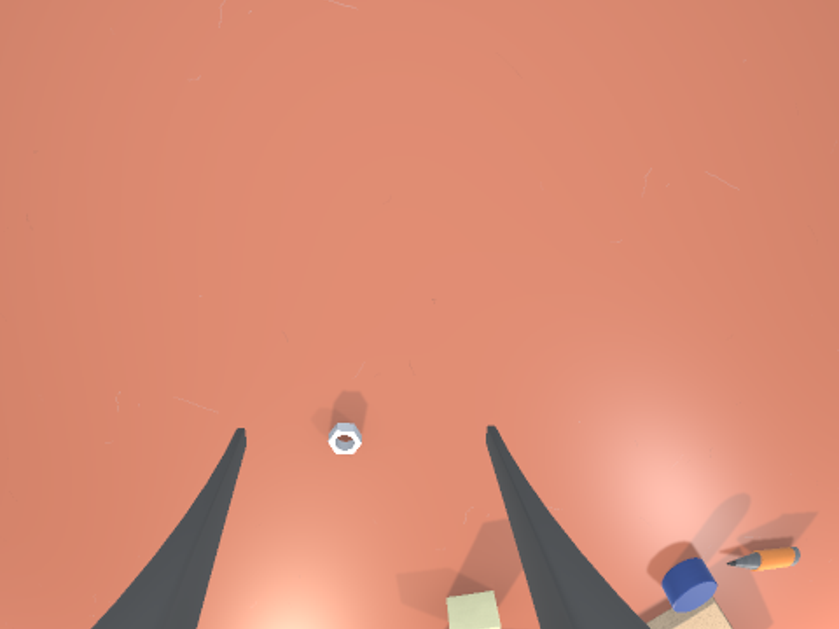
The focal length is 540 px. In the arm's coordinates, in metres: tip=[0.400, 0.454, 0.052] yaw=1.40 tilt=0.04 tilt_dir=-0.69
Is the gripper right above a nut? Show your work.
Nut: pixel (345, 446)
Where the gripper would land: (369, 272)
Error right in the picture ≈ -0.014 m
Error up in the picture ≈ -0.102 m
Picture right, in the arm's axes = (cos(yaw), sin(yaw)) = (cos(1.40), sin(1.40)) = (0.170, 0.985)
Picture up, in the arm's axes = (-sin(yaw), cos(yaw)) = (-0.985, 0.170)
Move = error right × picture right + error up × picture up = -0.014 × (0.170, 0.985) + (-0.102) × (-0.985, 0.170) = (0.098, -0.031) m
Target = tip + move = (0.400, 0.454) + (0.098, -0.031) = (0.498, 0.423) m
Distance to move = √(0.098² + (-0.031)²) = 0.103 m
Lined up (within 0.02 m)? 0.103 ≥ 0.02, so no
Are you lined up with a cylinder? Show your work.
Cylinder: pixel (689, 584)
Where the gripper would land: (369, 272)
Error right in the picture ≈ 0.245 m
Error up in the picture ≈ -0.252 m
Picture right, in the arm's axes = (cos(yaw), sin(yaw)) = (cos(1.40), sin(1.40)) = (0.170, 0.985)
Picture up, in the arm's axes = (-sin(yaw), cos(yaw)) = (-0.985, 0.170)
Move = error right × picture right + error up × picture up = 0.245 × (0.170, 0.985) + (-0.252) × (-0.985, 0.170) = (0.290, 0.198) m
Target = tip + move = (0.400, 0.454) + (0.290, 0.198) = (0.690, 0.652) m
Distance to move = √(0.290² + 0.198²) = 0.351 m
Lined up (within 0.02 m)? 0.351 ≥ 0.02, so no
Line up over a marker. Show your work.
Marker: pixel (768, 559)
Where the gripper would land: (369, 272)
Error right in the picture ≈ 0.341 m
Error up in the picture ≈ -0.264 m
Picture right, in the arm's axes = (cos(yaw), sin(yaw)) = (cos(1.40), sin(1.40)) = (0.170, 0.985)
Picture up, in the arm's axes = (-sin(yaw), cos(yaw)) = (-0.985, 0.170)
Move = error right × picture right + error up × picture up = 0.341 × (0.170, 0.985) + (-0.264) × (-0.985, 0.170) = (0.318, 0.291) m
Target = tip + move = (0.400, 0.454) + (0.318, 0.291) = (0.718, 0.745) m
Distance to move = √(0.318² + 0.291²) = 0.431 m
Lined up to begin with (within 0.02 m)? 0.431 ≥ 0.02, so no
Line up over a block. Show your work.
Block: pixel (474, 622)
Where the gripper would land: (369, 272)
Error right in the picture ≈ 0.071 m
Error up in the picture ≈ -0.249 m
Picture right, in the arm's axes = (cos(yaw), sin(yaw)) = (cos(1.40), sin(1.40)) = (0.170, 0.985)
Picture up, in the arm's axes = (-sin(yaw), cos(yaw)) = (-0.985, 0.170)
Move = error right × picture right + error up × picture up = 0.071 × (0.170, 0.985) + (-0.249) × (-0.985, 0.170) = (0.257, 0.028) m
Target = tip + move = (0.400, 0.454) + (0.257, 0.028) = (0.657, 0.482) m
Distance to move = √(0.257² + 0.028²) = 0.259 m
Lined up to begin with (within 0.02 m)? 0.259 ≥ 0.02, so no
